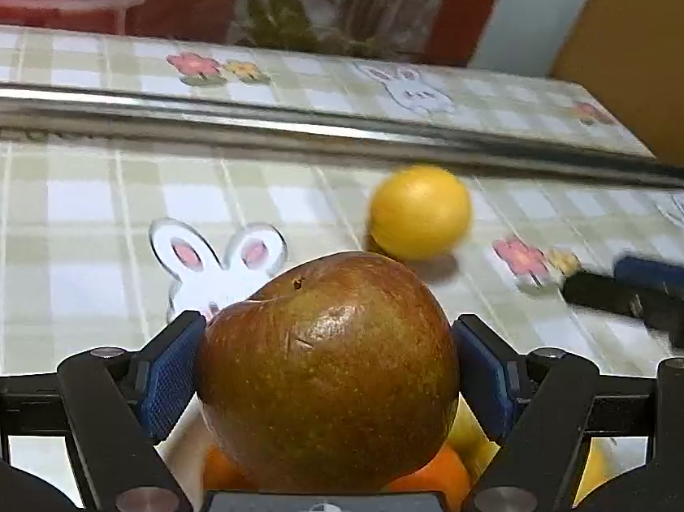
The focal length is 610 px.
Toward the brownish-orange fruit at (330,377), the large lemon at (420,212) must move in the image in this vertical direction: down.
Pushing the brownish-orange fruit at (330,377) to the large lemon moves it, in depth from the camera, farther
